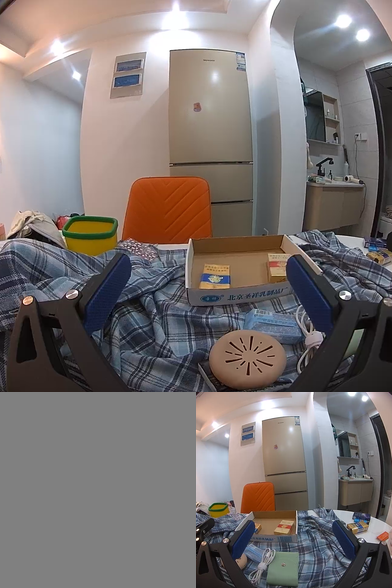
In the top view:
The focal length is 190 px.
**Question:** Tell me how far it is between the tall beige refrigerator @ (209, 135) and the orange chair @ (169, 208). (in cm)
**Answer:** 57.5 cm

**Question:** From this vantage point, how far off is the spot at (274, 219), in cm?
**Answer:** 134.7 cm

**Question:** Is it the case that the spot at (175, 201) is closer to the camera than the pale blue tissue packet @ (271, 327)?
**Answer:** no

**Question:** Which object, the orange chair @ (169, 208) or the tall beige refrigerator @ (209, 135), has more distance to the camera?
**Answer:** the tall beige refrigerator

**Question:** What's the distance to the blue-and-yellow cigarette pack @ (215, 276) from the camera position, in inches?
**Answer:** 12.1 in

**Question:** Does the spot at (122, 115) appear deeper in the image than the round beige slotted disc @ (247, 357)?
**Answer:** yes

